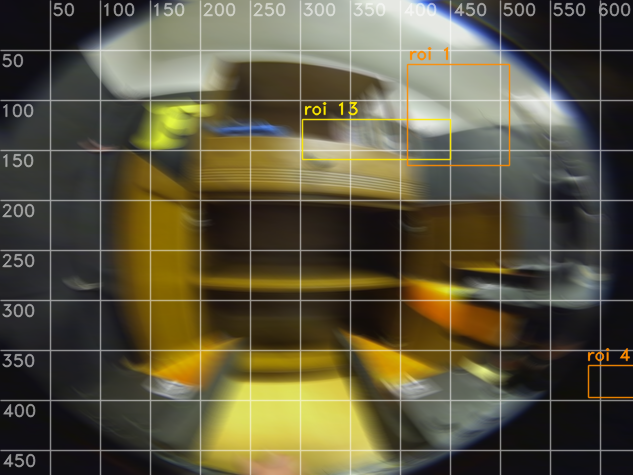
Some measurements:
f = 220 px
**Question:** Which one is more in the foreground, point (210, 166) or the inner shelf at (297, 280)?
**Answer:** Checking point (210, 166) against the inner shelf at (297, 280), the one with less depth is point (210, 166).

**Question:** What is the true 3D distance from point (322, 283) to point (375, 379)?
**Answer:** Measured point to point, point (322, 283) and point (375, 379) are 38.7cm apart.

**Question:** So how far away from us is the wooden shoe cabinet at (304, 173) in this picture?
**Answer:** From the lens, the wooden shoe cabinet at (304, 173) is about 44.4cm away.

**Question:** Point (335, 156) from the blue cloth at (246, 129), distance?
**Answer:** From point (335, 156) to the blue cloth at (246, 129) it is 24.5cm.

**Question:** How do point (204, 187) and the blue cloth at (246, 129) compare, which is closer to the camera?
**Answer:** When point (204, 187) and the blue cloth at (246, 129) are compared by distance to the camera, the closer is point (204, 187).

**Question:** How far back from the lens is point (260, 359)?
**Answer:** The distance from the camera to point (260, 359) comes out to 51.3cm.

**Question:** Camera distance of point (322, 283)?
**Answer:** From the lens, point (322, 283) is about 46.5cm away.

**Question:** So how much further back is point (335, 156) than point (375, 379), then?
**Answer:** Behind point (375, 379), at a greater camera distance, sits point (335, 156), by 38.1cm.

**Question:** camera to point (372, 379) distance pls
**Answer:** Looking through the camera, point (372, 379) is about 8.1cm away.

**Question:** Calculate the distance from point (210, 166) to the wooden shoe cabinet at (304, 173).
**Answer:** The distance separating point (210, 166) and the wooden shoe cabinet at (304, 173) is roughly 20.8cm.

